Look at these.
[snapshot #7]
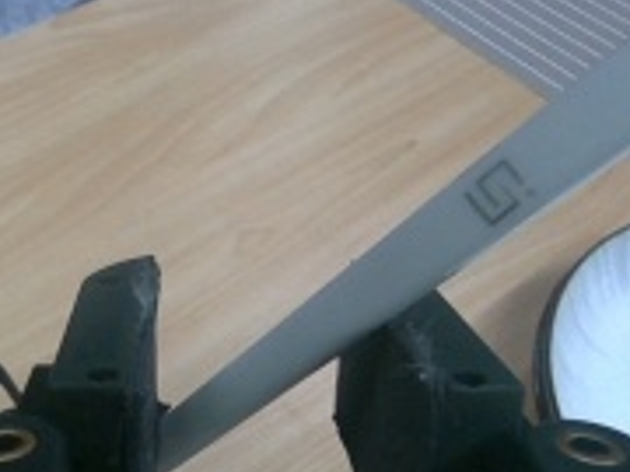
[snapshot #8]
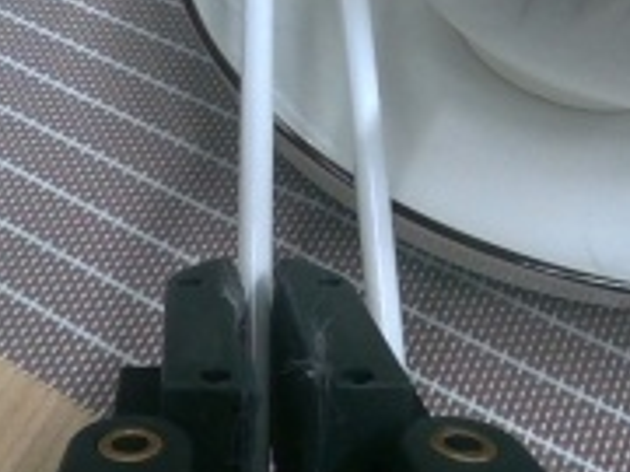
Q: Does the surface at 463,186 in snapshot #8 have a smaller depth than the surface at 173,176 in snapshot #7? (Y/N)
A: Y
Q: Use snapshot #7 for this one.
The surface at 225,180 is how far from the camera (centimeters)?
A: 35.4cm
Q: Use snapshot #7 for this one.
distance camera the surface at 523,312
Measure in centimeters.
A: 32.7cm
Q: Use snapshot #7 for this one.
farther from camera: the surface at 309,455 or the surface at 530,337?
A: the surface at 530,337
